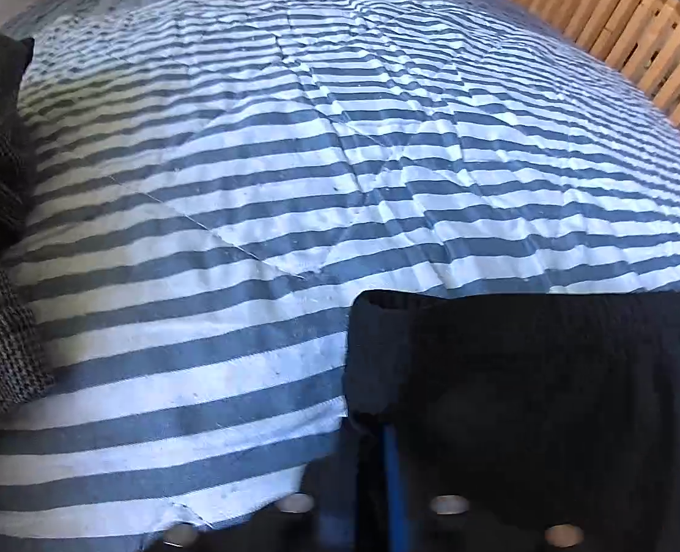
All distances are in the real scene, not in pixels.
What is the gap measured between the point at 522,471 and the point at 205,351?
12.5cm

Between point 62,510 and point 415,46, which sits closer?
point 62,510

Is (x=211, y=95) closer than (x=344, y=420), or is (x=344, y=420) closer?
(x=344, y=420)

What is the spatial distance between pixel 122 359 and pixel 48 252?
0.077 m

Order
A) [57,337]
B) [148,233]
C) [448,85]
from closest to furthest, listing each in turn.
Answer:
[57,337] → [148,233] → [448,85]

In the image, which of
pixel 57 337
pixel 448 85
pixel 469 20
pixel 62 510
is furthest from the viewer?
pixel 469 20

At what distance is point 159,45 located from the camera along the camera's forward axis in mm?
274

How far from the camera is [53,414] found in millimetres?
108

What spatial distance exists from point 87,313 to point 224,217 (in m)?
0.072

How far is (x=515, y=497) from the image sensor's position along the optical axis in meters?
0.112

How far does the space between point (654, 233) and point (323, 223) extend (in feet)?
0.832

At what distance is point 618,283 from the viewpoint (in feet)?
0.596

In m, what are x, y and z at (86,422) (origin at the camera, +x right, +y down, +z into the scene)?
(-0.092, 0.048, 0.109)

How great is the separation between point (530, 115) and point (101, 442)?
35.1 centimetres

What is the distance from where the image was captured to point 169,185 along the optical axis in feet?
0.573

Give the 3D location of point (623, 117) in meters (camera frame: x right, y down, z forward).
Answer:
(0.351, -0.222, 0.365)

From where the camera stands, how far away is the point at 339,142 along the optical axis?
0.676 ft

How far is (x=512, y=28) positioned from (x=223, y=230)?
1.973 ft

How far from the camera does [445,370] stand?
13.6cm

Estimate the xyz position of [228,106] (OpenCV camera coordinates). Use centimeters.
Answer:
(-6.9, -10.7, 21.7)

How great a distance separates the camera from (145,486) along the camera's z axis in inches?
3.98

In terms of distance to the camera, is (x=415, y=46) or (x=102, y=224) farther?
(x=415, y=46)

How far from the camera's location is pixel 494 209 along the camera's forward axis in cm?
19.3
